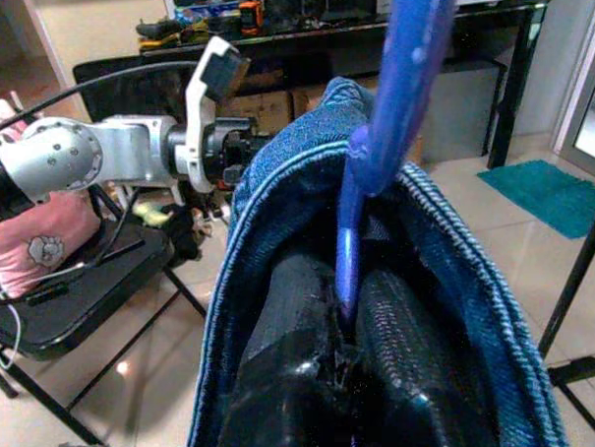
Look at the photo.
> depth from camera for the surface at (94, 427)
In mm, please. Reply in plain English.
In this image, the depth of the surface at (94, 427) is roughly 973 mm.
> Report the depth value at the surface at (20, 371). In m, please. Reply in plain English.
The distance between the lens and the surface at (20, 371) is 0.848 m.
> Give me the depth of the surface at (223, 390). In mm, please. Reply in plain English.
From the lens, the surface at (223, 390) is about 91 mm away.
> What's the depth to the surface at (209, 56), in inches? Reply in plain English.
The z-distance from the camera to the surface at (209, 56) is 12.3 in.
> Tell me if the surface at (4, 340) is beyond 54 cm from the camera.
Yes.
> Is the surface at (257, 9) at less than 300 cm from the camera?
Yes.
